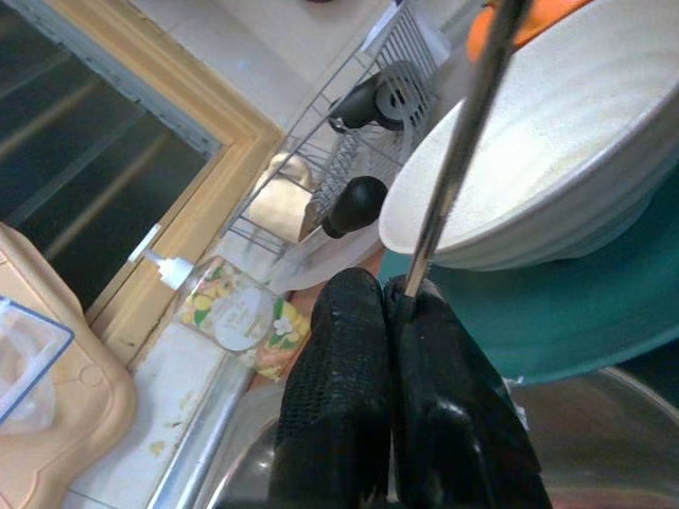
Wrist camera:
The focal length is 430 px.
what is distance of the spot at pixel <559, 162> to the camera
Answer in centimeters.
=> 23.2 centimeters
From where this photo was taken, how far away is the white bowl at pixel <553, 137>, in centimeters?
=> 23.6 centimeters
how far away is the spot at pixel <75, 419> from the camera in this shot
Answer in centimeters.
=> 38.7 centimeters
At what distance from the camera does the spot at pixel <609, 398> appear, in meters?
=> 0.166 meters
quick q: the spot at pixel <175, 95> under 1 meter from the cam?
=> yes
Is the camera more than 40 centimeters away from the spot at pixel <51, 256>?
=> yes
